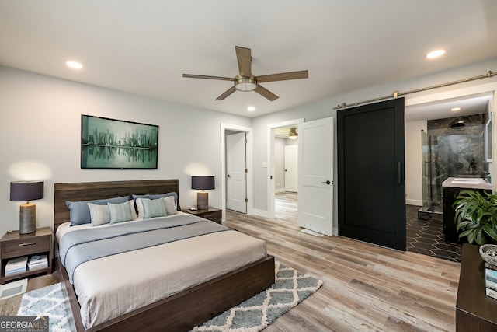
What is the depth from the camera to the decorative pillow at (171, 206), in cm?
360.5
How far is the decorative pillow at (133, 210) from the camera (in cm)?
333.2
